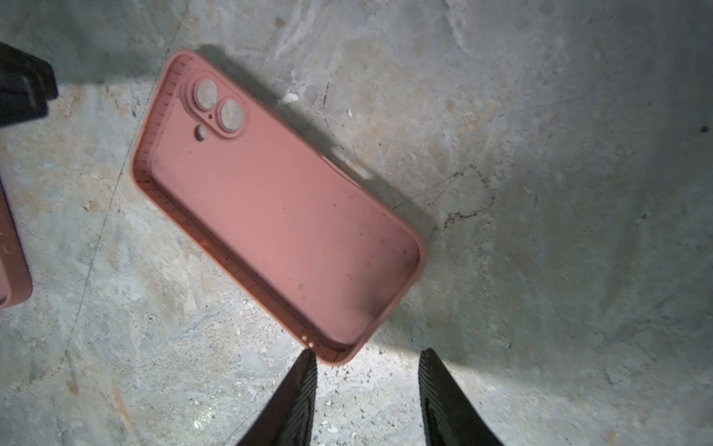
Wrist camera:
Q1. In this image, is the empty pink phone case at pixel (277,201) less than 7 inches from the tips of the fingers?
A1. yes

